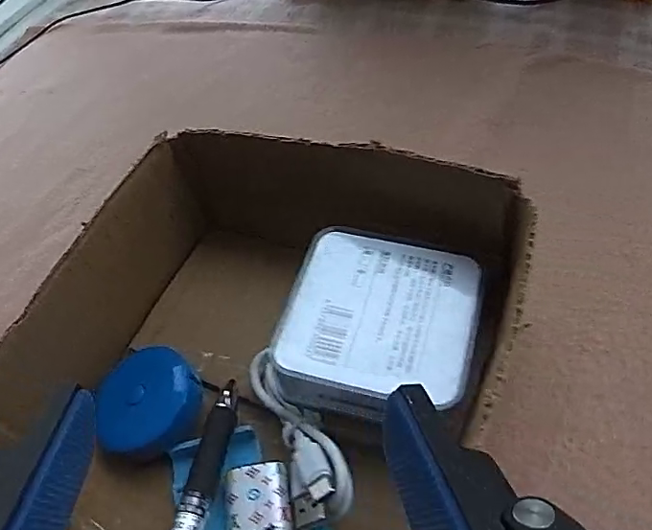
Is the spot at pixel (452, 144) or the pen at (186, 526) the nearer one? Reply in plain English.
The pen at (186, 526) is closer.

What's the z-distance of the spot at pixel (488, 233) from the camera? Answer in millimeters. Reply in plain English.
About 222 mm.

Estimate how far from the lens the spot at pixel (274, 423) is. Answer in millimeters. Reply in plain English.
Depth: 228 mm.

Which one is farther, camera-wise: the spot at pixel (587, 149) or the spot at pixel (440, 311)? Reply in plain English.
The spot at pixel (587, 149) is further away.

